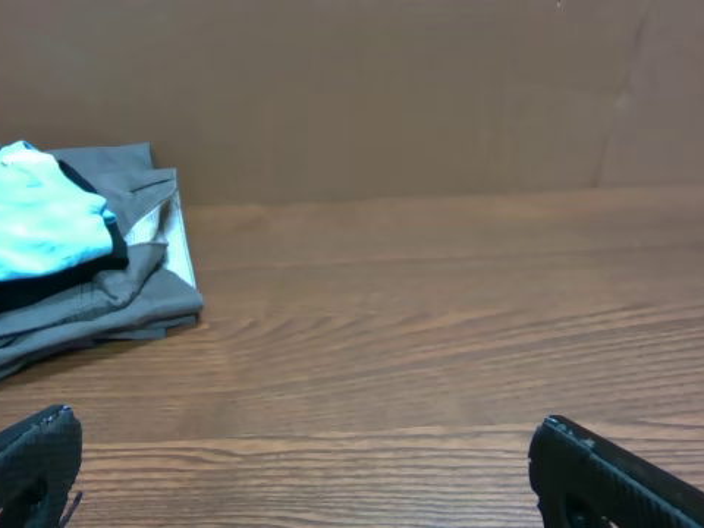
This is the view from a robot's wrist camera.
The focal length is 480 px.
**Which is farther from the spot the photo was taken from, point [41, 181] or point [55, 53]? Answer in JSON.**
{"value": "point [55, 53]"}

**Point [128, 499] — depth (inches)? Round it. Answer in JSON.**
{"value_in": 10}

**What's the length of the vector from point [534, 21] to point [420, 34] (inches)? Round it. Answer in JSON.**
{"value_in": 5}

